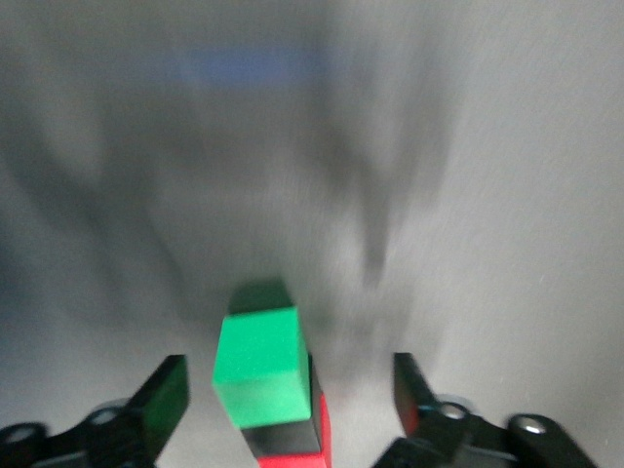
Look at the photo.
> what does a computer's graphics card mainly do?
it handles the work of drawing images and video for the screen.
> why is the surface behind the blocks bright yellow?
it's not yellow, the surface is grey.
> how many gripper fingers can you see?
there are two gripper fingers.
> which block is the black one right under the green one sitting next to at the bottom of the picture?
the red block
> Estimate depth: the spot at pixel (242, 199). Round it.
approximately 6 inches
